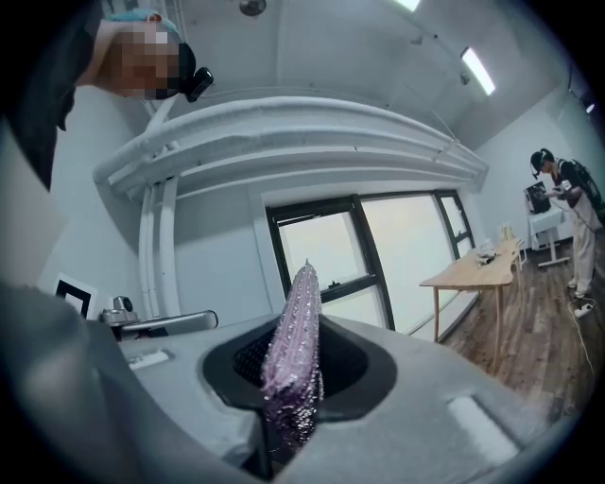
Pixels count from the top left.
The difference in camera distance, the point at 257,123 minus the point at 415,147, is -40.3 centimeters.
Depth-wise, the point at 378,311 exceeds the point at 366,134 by 40.2 centimeters.
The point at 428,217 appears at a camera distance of 166.6 centimeters.
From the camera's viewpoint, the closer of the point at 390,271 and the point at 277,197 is the point at 277,197.
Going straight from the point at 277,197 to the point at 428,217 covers 210.0 centimeters.
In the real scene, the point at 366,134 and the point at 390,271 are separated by 133.7 centimeters, point to point.
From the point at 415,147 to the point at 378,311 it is 173.8 centimeters.
